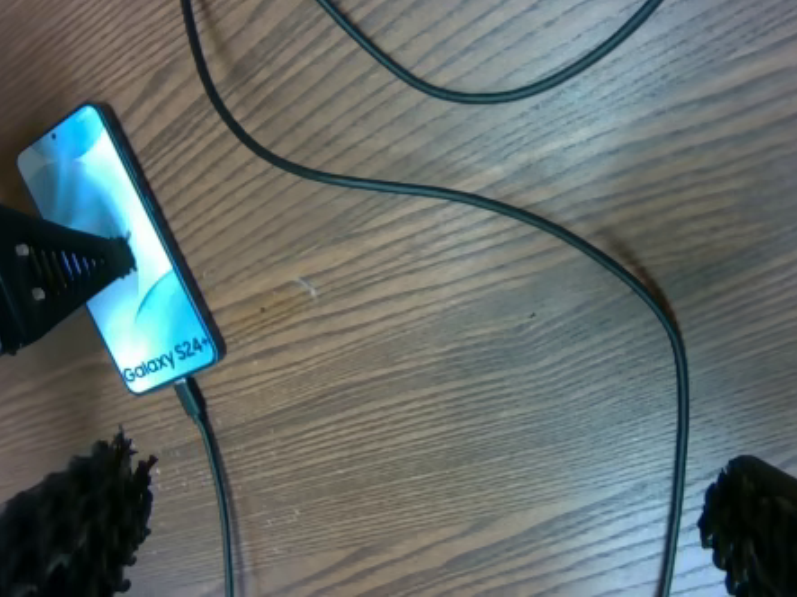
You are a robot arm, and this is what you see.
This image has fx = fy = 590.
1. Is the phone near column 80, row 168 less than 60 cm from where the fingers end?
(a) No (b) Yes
b
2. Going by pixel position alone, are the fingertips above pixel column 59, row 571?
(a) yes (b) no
a
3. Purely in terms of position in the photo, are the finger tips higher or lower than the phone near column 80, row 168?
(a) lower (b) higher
a
